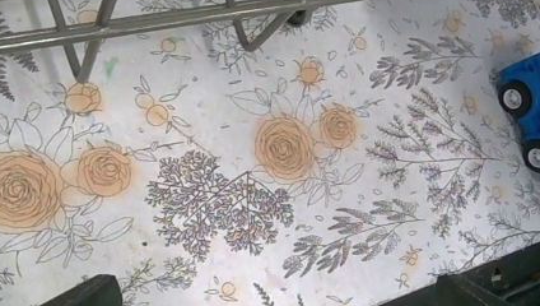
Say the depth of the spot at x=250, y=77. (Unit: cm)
33.4 centimetres
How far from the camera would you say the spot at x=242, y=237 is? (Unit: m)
0.305 metres
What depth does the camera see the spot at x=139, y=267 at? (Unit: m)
0.279 metres
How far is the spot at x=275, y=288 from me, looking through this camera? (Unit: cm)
30.6 centimetres
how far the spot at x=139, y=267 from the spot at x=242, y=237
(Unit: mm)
59 millimetres
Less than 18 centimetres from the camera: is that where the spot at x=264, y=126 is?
No
